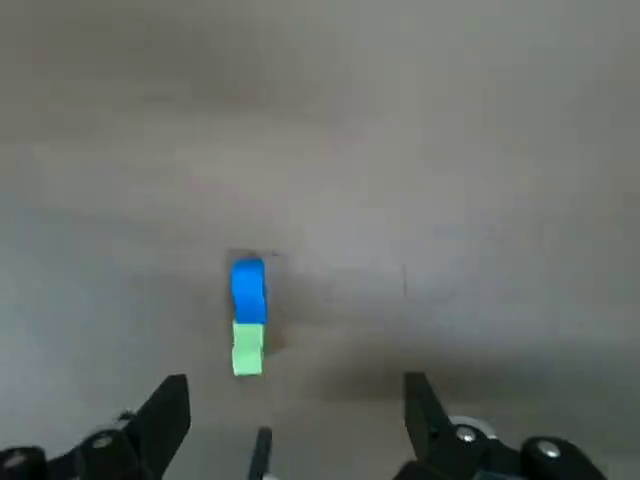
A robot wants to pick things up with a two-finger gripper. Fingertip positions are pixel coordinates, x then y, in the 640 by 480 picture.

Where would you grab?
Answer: [[222, 311], [284, 312]]

